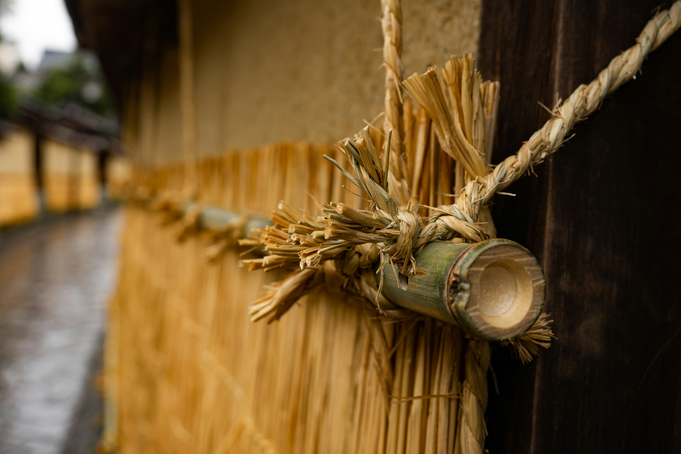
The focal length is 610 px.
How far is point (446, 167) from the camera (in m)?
0.395
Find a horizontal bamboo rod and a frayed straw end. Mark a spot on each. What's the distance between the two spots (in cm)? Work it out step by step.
Horizontal bamboo rod: pixel (452, 280), depth ≈ 30.6 cm
Frayed straw end: pixel (532, 340), depth ≈ 35.6 cm
Offset in the image plane ≈ 6.8 cm
Depth offset = 35.6 - 30.6 = 5.0 cm
Distance = sqrt(offset in the image plane^2 + depth offset^2) = sqrt(6.8^2 + 5.0^2) = 8.4 cm
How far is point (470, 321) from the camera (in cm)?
30.3
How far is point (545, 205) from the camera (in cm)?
36.5
